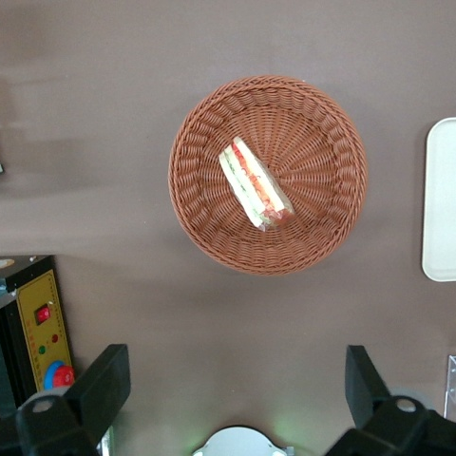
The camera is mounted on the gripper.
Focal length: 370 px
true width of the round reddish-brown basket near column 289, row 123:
28.9 cm
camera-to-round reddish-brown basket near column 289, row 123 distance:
55.9 cm
